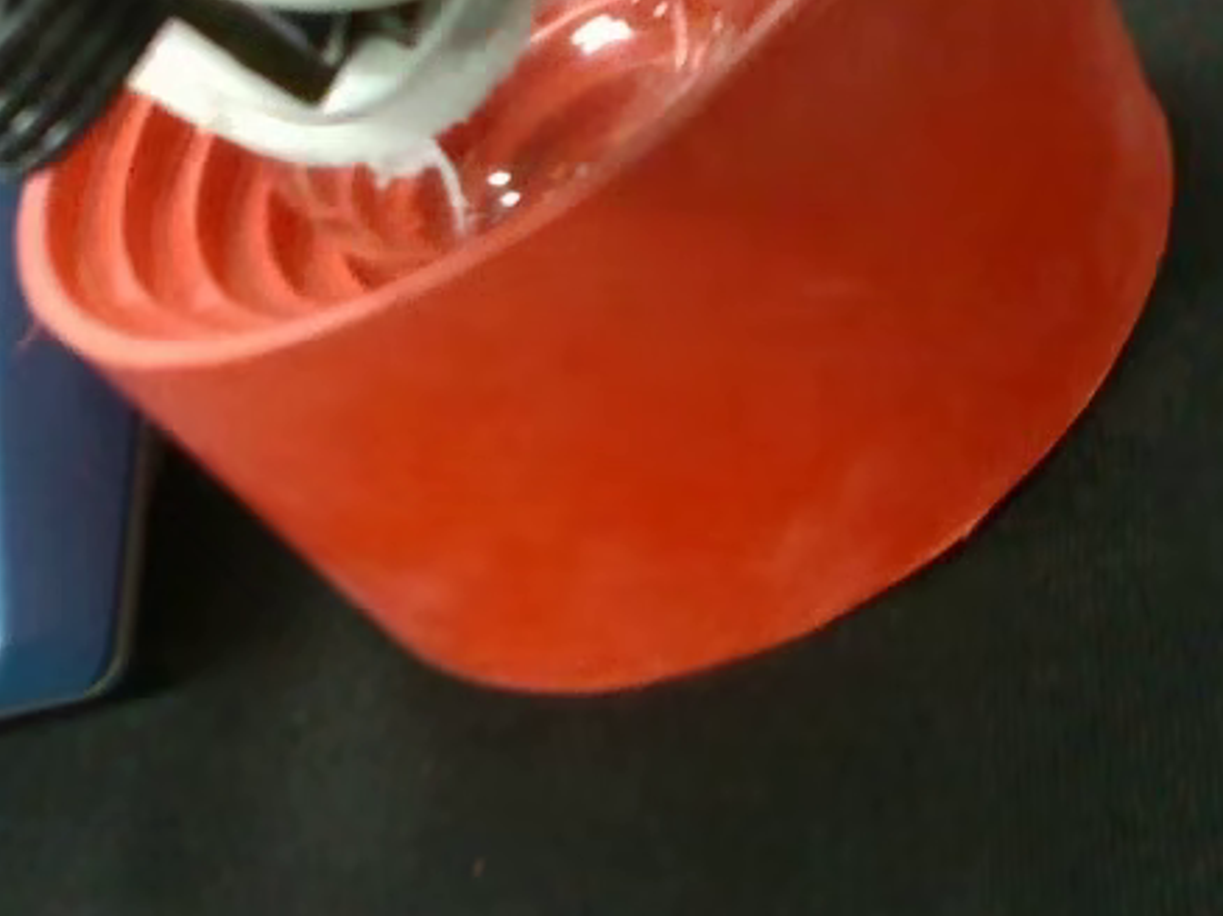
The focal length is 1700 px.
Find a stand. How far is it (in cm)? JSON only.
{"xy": [721, 428], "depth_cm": 12.4}
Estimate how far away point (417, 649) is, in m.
0.162
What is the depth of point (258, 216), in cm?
15.2
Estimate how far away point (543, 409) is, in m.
0.120
